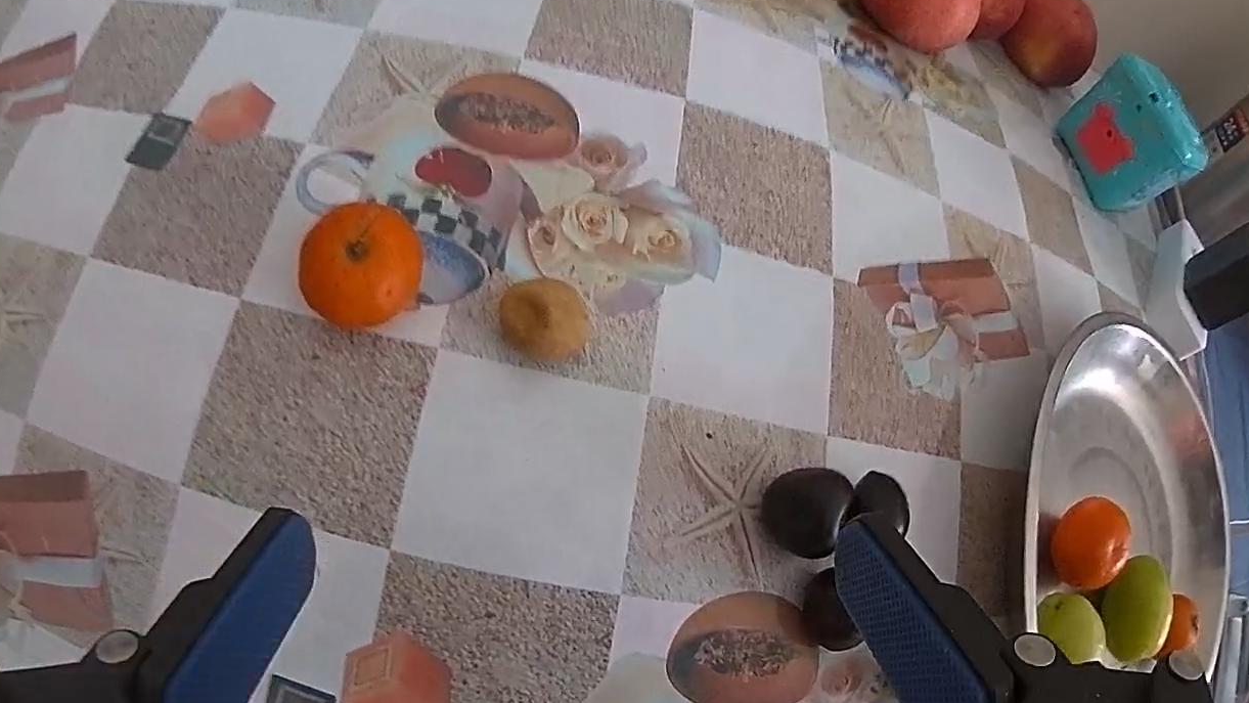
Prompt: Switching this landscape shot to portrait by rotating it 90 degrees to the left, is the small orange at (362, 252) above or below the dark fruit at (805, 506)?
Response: below

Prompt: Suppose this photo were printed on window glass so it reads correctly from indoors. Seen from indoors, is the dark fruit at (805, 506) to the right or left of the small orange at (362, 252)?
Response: right

